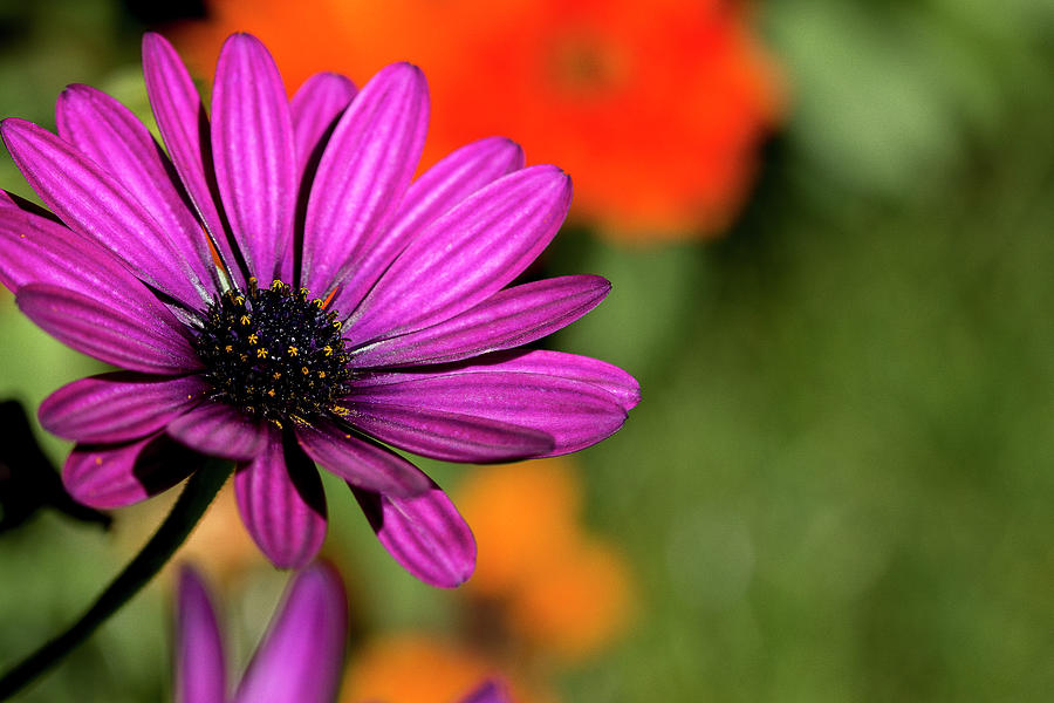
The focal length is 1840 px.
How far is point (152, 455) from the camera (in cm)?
13.8
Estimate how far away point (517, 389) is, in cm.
15.0
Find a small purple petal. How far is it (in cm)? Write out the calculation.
Location: (529, 366)
Opposite edges: (361, 375), (635, 380)
Apparent size = sqrt((635 - 361)^2 + (380 - 375)^2) = 274 px
Real size: about 2.3 cm
Depth = focal length * real size / apparent size = 1840 * 2.3 / 274 = 15.4 cm
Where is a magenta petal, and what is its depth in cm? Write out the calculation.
Location: (510, 402)
Opposite edges: (355, 386), (624, 416)
Apparent size = sqrt((624 - 355)^2 + (416 - 386)^2) = 271 px
Real size: about 2.2 cm
Depth = focal length * real size / apparent size = 1840 * 2.2 / 271 = 14.9 cm
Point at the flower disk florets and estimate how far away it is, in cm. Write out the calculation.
Location: (274, 353)
Opposite edges: (205, 316), (346, 391)
Apparent size = sqrt((346 - 205)^2 + (391 - 316)^2) = 160 px
Real size: about 1.4 cm
Depth = focal length * real size / apparent size = 1840 * 1.4 / 160 = 16.1 cm
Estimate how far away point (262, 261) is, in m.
0.17
